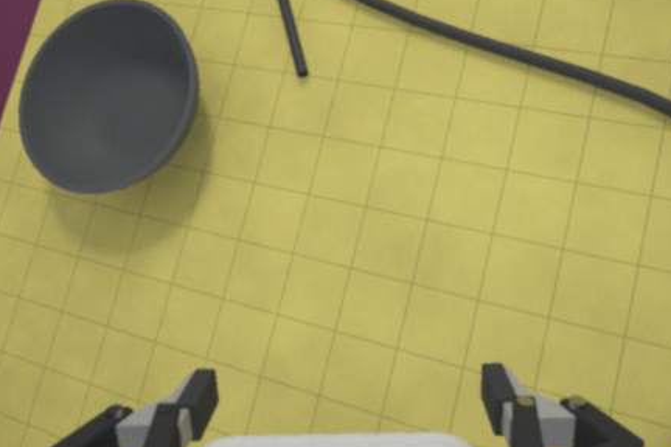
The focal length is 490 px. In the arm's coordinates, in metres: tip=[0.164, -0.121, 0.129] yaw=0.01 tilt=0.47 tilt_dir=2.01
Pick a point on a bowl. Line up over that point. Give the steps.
Bowl: at (109, 97)
Where the gripper would land: (379, 361)
Offset right in the picture ≈ -0.147 m
Offset up in the picture ≈ 0.138 m
Picture right, in the arm's axes = (cos(yaw), sin(yaw)) = (cos(0.01), sin(0.01)) = (1.000, 0.010)
Picture up, in the arm's axes = (-sin(yaw), cos(yaw)) = (-0.010, 1.000)
Move = offset right × picture right + offset up × picture up = -0.147 × (1.000, 0.010) + 0.138 × (-0.010, 1.000) = (-0.148, 0.137) m
New position = tip + move = (0.164, -0.121) + (-0.148, 0.137) = (0.016, 0.016) m
Length of the move = √((-0.148)² + 0.137²) = 0.202 m
Lined up already (within 0.02 m)? 0.202 ≥ 0.02, so no
